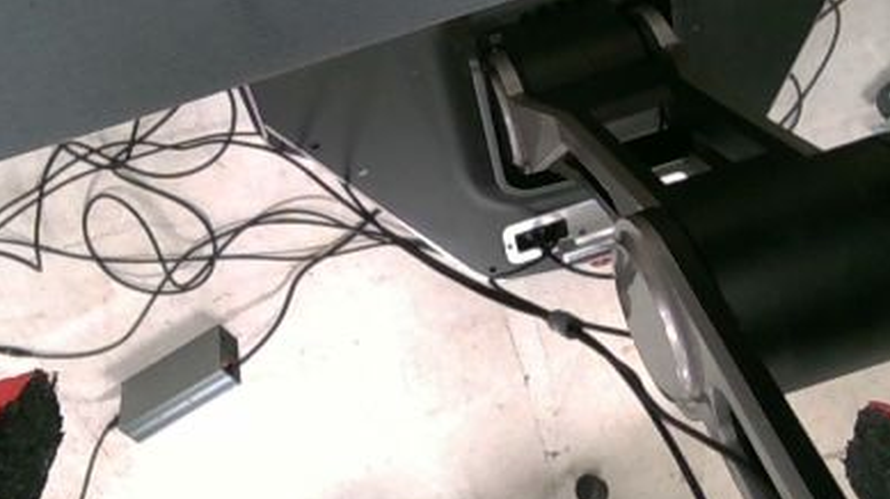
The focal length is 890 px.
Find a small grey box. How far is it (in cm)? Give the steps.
Pixel: (188, 376)
Edge pixels: (119, 418), (237, 348)
Size in the image = √((237 - 119)² + (418 - 348)²) = 137 px
Physical size ≈ 23.0 cm
Distance from the camera = focal length × physical size / size in the image = 890 × 23.0 / 137 = 149.4 cm
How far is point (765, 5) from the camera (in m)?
0.877
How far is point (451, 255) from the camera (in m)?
1.006
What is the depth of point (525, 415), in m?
1.714
